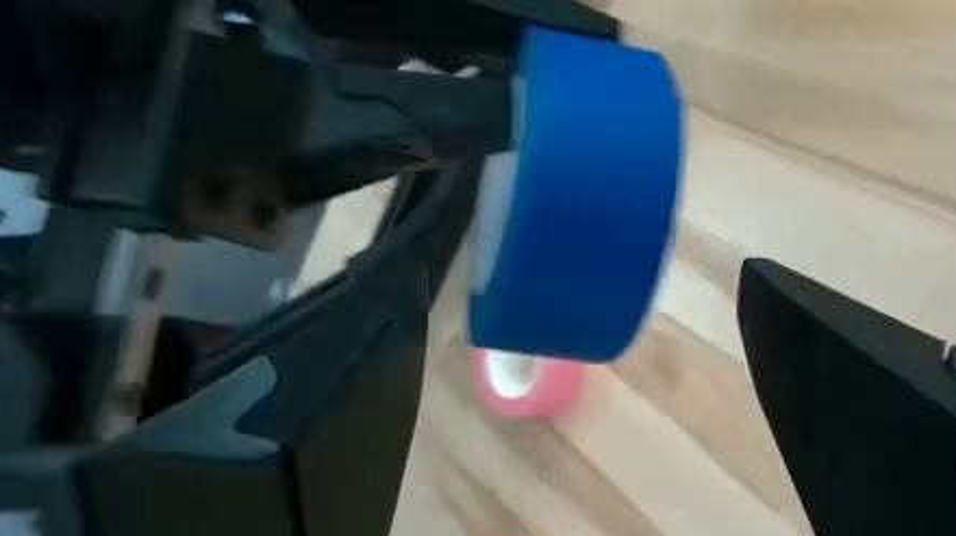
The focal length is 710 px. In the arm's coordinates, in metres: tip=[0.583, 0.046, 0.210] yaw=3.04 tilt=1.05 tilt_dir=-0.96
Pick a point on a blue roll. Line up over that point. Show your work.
Blue roll: at (579, 192)
Where the gripper would land: (601, 300)
Error right in the image ≈ 0.007 m (measured parallel to the ground, though from here the point appears left of the landing spot)
Error up in the image ≈ 0.013 m
Image right, in the arm's axes = (cos(yaw), sin(yaw)) = (cos(3.04), sin(3.04)) = (-0.995, 0.101)
Image up, in the arm's axes = (-sin(yaw), cos(yaw)) = (-0.101, -0.995)
Move = error right · image right + error up · image up = 0.007 · (-0.995, 0.101) + 0.013 · (-0.101, -0.995) = (-0.008, -0.012) m
New position = tip + move = (0.583, 0.046) + (-0.008, -0.012) = (0.575, 0.034) m
Length of the move = √((-0.008)² + (-0.012)²) = 0.014 m
Lined up to begin with (within 0.02 m)? 0.014 < 0.02, so yes
